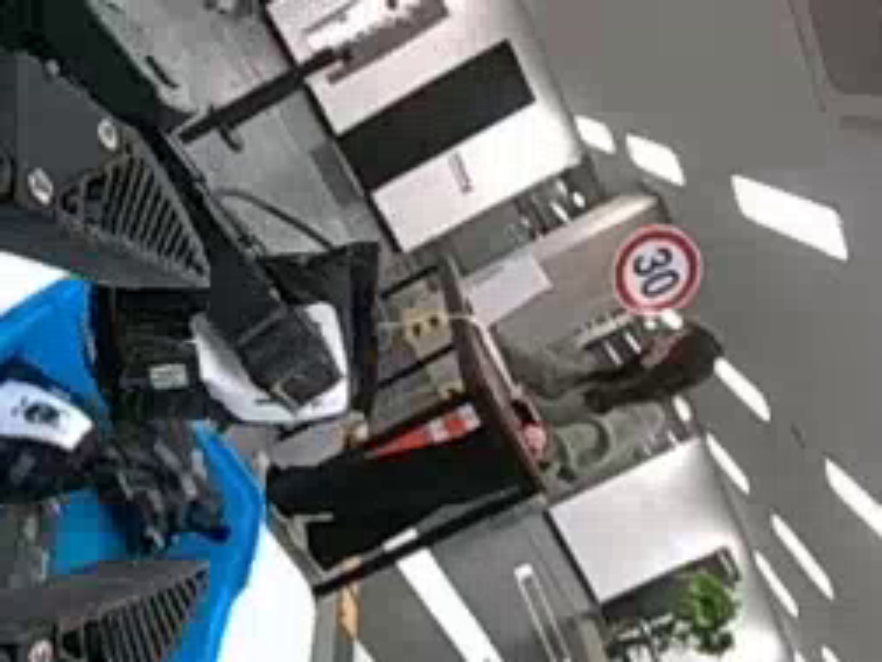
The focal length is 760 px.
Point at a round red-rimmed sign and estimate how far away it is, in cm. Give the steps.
Pixel: (656, 267)
Edges: (614, 269), (701, 269)
Apparent span = 701 - 614 = 87 px
Actual span ≈ 43.5 cm
Distance from the camera = focal length · actual span / apparent span = 760 · 43.5 / 87 = 380.0 cm
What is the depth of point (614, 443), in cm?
248.1
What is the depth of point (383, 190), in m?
8.028
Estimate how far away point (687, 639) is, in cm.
860.8
